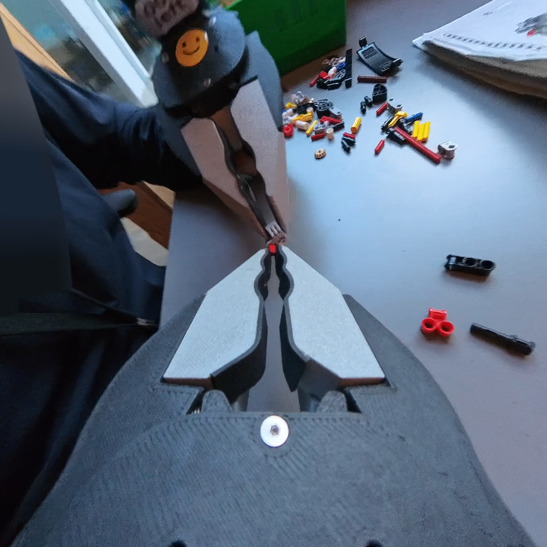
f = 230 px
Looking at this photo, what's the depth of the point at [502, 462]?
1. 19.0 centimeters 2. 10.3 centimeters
2
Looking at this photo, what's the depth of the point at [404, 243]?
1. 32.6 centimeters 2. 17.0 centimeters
2
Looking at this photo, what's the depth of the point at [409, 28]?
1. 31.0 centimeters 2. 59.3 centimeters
1
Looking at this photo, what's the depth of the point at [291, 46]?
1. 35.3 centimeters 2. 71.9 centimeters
1
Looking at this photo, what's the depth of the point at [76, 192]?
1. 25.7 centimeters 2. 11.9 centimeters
1
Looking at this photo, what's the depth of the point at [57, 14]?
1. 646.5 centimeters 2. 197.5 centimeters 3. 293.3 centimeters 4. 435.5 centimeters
3
